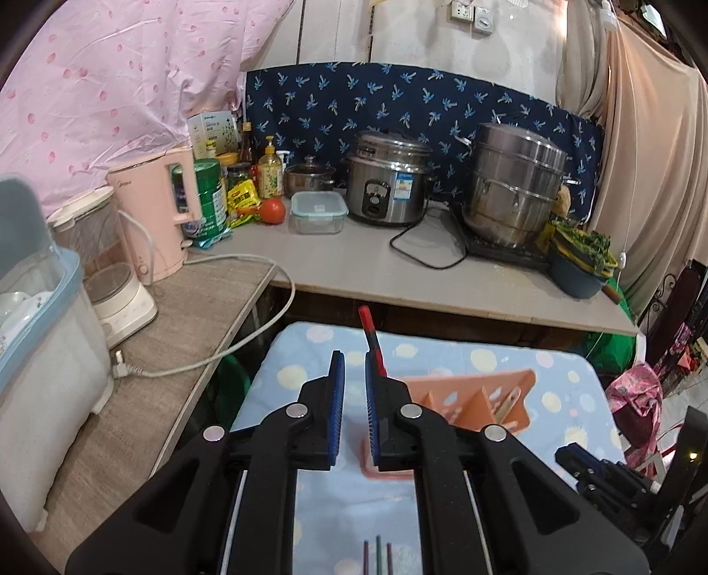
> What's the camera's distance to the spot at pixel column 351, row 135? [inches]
35.2 in
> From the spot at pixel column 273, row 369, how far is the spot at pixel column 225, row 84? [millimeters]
936 mm
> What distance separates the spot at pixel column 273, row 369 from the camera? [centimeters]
41.1 cm
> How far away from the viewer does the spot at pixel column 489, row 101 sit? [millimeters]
714 mm
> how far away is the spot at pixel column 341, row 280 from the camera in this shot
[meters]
0.555 m
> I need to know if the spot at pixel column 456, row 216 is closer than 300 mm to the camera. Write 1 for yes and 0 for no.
0
